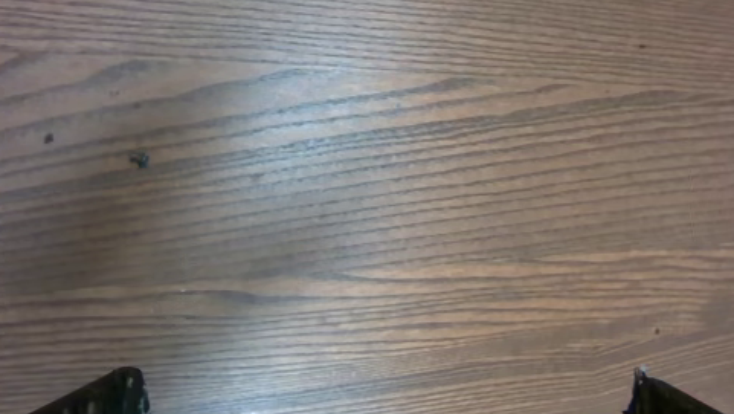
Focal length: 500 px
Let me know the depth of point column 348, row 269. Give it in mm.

The camera is separated from point column 348, row 269 by 308 mm.

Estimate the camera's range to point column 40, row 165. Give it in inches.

Seen from the camera, point column 40, row 165 lies at a depth of 10.2 in.

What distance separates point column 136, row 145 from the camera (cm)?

In this image, the depth of point column 136, row 145 is roughly 27.0 cm.

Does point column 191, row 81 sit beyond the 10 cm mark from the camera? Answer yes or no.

yes

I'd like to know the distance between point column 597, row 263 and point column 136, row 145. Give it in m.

Measured point to point, point column 597, row 263 and point column 136, row 145 are 0.314 m apart.

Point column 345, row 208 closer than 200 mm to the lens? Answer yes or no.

no

